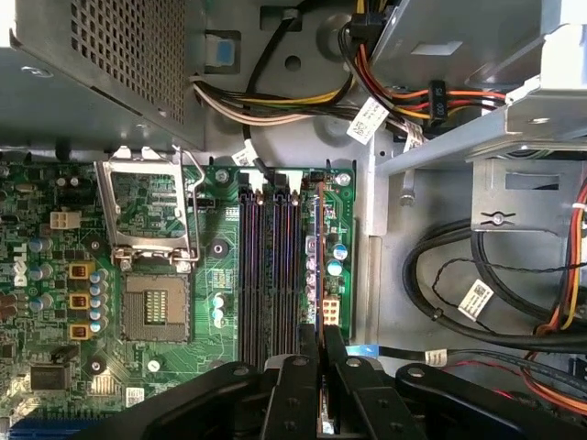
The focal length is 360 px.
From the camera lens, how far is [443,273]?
23.6 cm

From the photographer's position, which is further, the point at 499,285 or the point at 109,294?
the point at 109,294

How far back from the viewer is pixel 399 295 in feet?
0.778

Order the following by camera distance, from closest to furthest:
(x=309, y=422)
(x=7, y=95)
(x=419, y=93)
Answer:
(x=309, y=422) → (x=7, y=95) → (x=419, y=93)

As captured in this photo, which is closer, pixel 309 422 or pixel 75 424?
pixel 309 422

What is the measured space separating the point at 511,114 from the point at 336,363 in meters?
0.088

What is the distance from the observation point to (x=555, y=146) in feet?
0.412

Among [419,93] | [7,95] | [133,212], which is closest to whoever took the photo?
[7,95]

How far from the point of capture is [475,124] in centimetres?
9.5

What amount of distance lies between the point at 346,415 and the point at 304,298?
0.384ft

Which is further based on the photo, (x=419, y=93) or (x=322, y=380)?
(x=419, y=93)

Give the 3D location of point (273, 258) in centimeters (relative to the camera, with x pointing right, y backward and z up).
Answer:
(-1.2, -21.5, -2.1)

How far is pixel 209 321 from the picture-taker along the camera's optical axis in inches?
8.74

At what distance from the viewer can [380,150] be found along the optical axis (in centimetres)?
22.0

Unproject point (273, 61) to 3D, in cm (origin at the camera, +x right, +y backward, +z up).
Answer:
(-1.3, -22.3, 10.0)

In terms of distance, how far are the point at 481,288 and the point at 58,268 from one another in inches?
10.46

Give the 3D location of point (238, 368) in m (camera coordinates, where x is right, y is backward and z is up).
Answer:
(-0.017, -0.109, -0.044)

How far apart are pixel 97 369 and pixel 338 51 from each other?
248mm

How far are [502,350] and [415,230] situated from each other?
96 millimetres

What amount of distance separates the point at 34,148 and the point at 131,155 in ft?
0.261

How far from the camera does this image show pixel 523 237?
23.0 centimetres

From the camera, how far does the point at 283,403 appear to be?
0.091 m

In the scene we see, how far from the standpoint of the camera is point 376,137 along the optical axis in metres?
0.220
